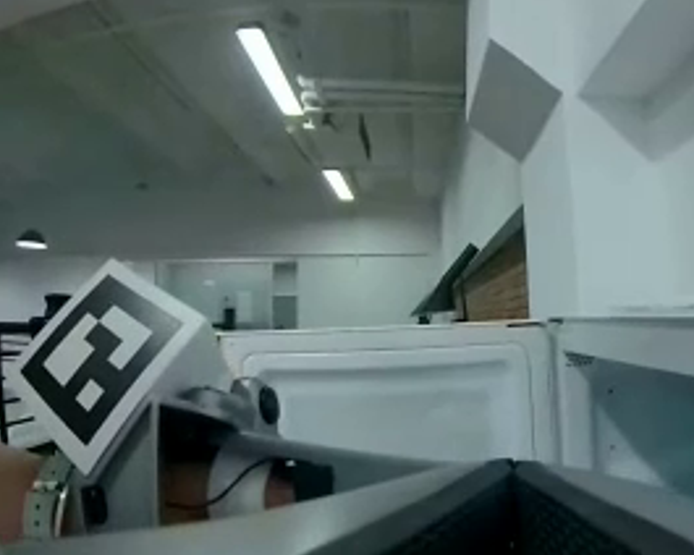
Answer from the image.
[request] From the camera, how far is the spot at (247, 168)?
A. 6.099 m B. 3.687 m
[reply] A. 6.099 m
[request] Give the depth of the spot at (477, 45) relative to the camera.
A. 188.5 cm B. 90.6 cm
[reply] B. 90.6 cm
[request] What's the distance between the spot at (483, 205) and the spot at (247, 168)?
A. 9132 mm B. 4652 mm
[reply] B. 4652 mm
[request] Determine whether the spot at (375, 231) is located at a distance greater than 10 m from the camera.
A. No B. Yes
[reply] A. No
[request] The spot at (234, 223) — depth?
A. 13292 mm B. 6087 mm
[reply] B. 6087 mm
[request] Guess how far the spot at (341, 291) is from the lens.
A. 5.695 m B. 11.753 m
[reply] A. 5.695 m
